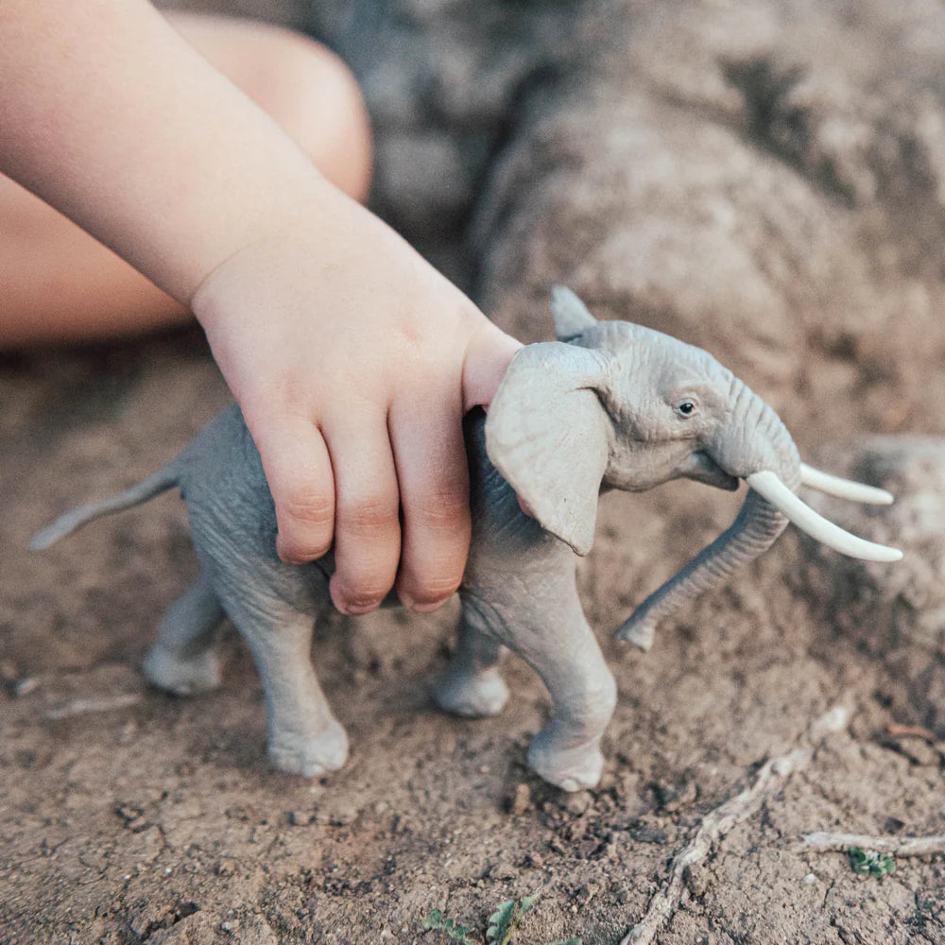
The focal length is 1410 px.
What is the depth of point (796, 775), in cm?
28.1
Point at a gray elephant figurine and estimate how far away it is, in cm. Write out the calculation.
Pixel: (513, 545)
Edge pixels: (156, 644), (884, 492)
Size in pixels = √((884 - 156)² + (644 - 492)²) = 744 px
Physical size ≈ 13.5 cm
Distance = focal length · physical size / size in pixels = 1410 · 13.5 / 744 = 25.6 cm
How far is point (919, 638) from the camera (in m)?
0.298
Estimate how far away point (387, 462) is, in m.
0.238
